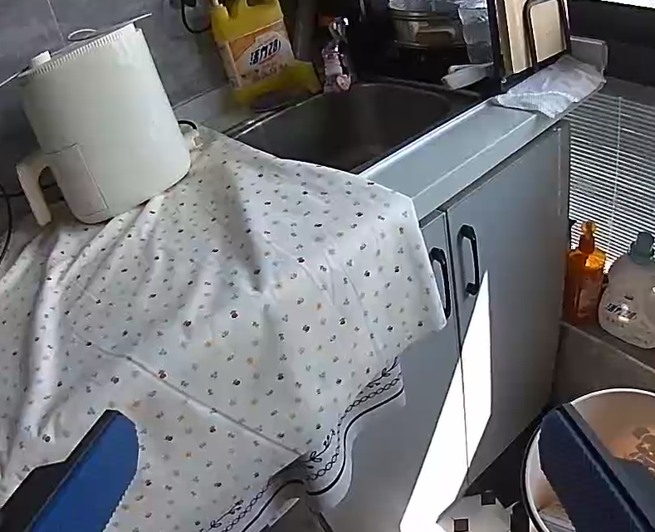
(1) Any idea how far point (x=65, y=312) is from point (x=397, y=275) (cm)? Just the number.
Solution: 39.4
(2) Which object, point (x=342, y=202) or point (x=211, y=54), has more distance to the camera?
Solution: point (x=211, y=54)
(3) depth of point (x=397, y=275)
(Unit: cm) Just the number.
Solution: 57.3
(4) I need the actual distance from point (x=627, y=431) to point (x=442, y=424), not the on-screen one. (Unit: cm) Just the number.
Solution: 35.4
(5) Report the depth value at point (x=627, y=431). (Unit: cm) Just the number.
Solution: 57.4
(6) I'd like the distance from the camera to point (x=646, y=21). (Unit: cm) Just the number.
Solution: 65.6
(7) Can you tell me which is farther away, point (x=442, y=424) or point (x=65, y=312)?
Solution: point (x=442, y=424)
